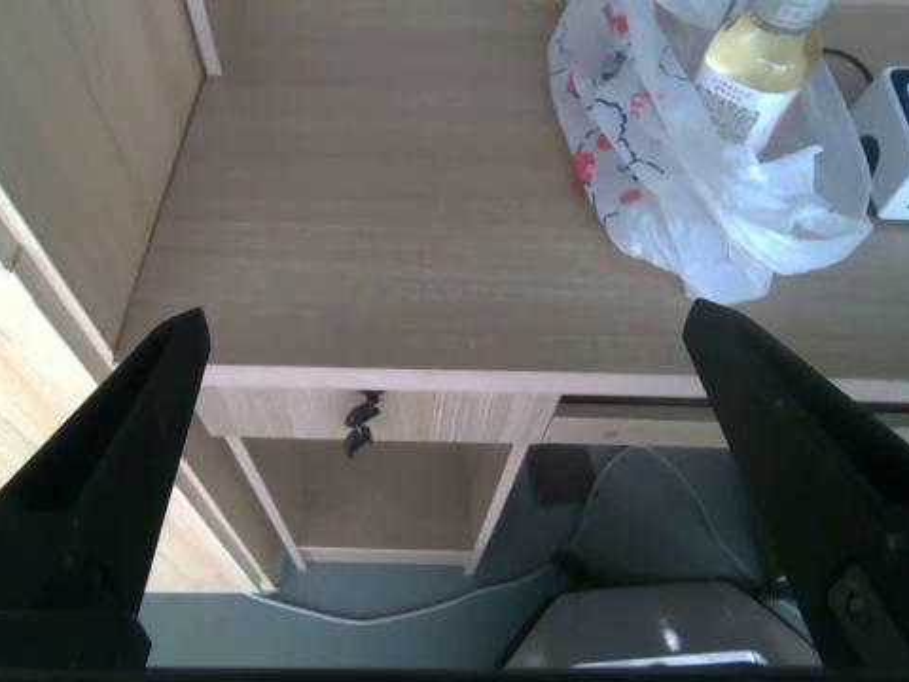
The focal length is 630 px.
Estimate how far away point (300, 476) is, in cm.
97.1
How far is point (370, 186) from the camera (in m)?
0.523
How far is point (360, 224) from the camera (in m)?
0.499
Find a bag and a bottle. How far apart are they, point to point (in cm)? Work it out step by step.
Bag: pixel (730, 218), depth ~ 38.6 cm
Bottle: pixel (767, 46), depth ~ 38.4 cm
Difference across the image ~ 10.9 cm
Depth difference = 38.6 - 38.4 = 0.2 cm
Straight-line distance = sqrt(difference across the image**2 + depth difference**2) = sqrt(10.9**2 + 0.2**2) = 10.9 cm
